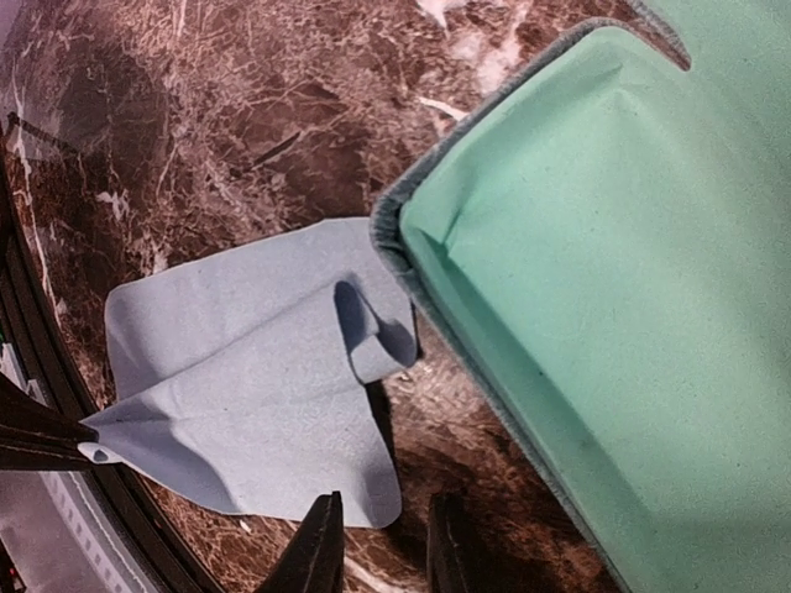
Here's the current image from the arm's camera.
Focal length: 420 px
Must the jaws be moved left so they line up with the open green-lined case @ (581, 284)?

no

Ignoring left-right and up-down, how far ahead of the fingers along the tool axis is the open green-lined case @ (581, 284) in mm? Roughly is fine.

10

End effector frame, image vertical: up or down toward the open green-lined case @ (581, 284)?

up

